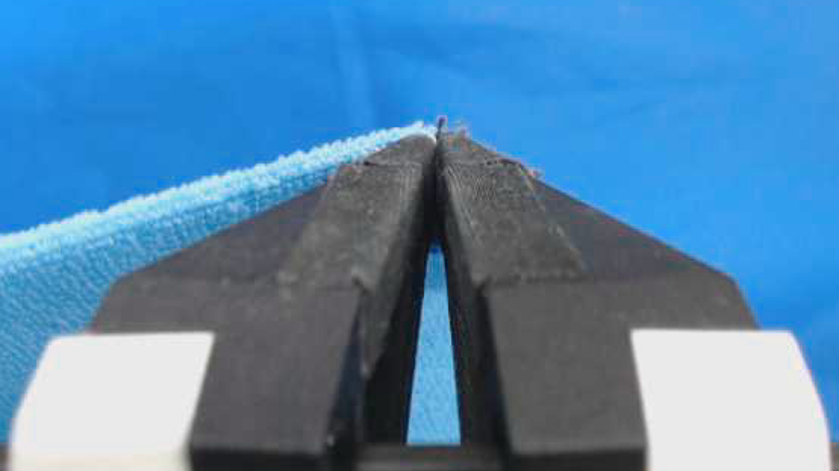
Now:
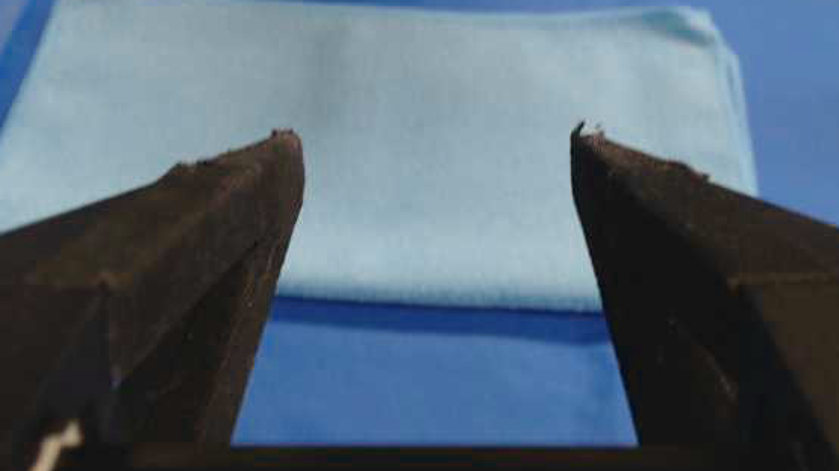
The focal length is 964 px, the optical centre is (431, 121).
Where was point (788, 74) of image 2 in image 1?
hidden
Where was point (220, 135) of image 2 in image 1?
out of view
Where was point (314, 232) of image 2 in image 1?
out of view
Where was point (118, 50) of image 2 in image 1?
out of view
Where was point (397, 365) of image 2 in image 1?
out of view
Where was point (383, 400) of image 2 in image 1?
out of view
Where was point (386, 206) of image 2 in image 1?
out of view
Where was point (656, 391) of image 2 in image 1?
on the gripper
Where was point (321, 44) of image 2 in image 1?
out of view
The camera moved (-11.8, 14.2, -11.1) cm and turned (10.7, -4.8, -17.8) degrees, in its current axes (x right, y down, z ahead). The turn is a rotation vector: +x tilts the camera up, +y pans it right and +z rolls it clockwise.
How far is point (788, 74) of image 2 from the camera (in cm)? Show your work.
In image 1: hidden, so can't triangulate
Estimated depth ≈ 42.5 cm
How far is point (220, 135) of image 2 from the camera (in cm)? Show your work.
In image 1: out of view, so can't triangulate
Estimated depth ≈ 39.2 cm
